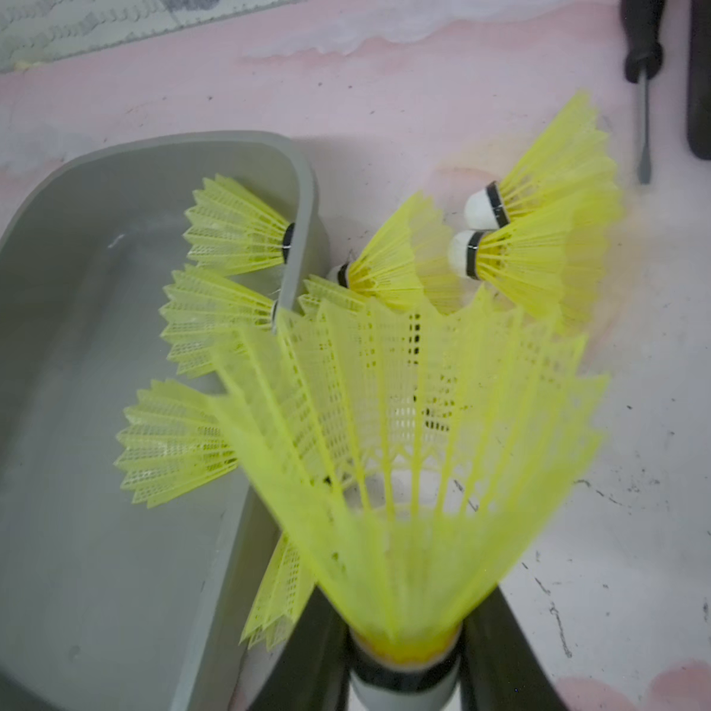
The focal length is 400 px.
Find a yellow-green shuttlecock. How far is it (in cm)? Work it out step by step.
Pixel: (176, 455)
Edge pixels: (143, 390), (186, 491)
Size in pixels = sqrt((186 - 143)^2 + (491 - 390)^2) = 110 px
True size ≈ 5.5 cm
Distance = focal length * true size / size in pixels = 400 * 5.5 / 110 = 20.0 cm
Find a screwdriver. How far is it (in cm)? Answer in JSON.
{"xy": [650, 63], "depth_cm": 23.6}
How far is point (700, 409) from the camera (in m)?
0.182
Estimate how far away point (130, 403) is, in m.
0.279
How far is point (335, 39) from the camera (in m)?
0.351
